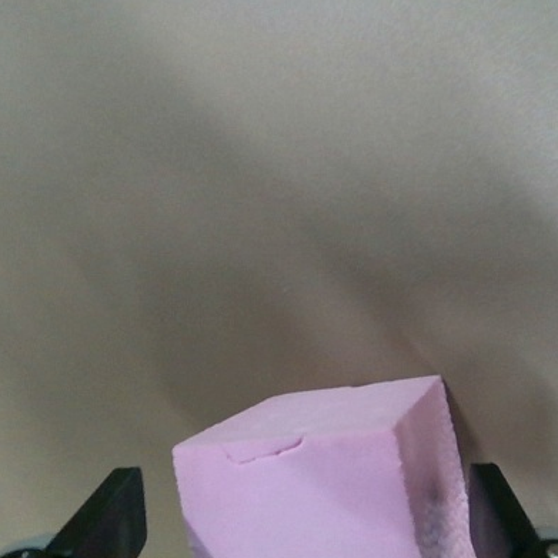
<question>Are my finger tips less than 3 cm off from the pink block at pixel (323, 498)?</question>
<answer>no</answer>
